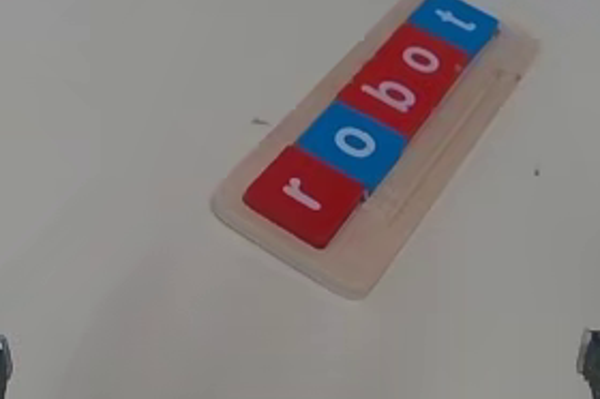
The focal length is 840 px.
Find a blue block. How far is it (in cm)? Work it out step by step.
Location: (348, 140)
Endpoints: (318, 118), (390, 168)
Size in pixels = √((390 − 318)² + (168 − 118)²) = 88 px
Real size ≈ 3.1 cm
Distance from the camera = focal length × real size ÷ size in pixels = 840 × 3.1 ÷ 88 = 29.6 cm
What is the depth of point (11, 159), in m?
0.274
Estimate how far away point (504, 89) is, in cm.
33.9
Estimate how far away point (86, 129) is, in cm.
28.7
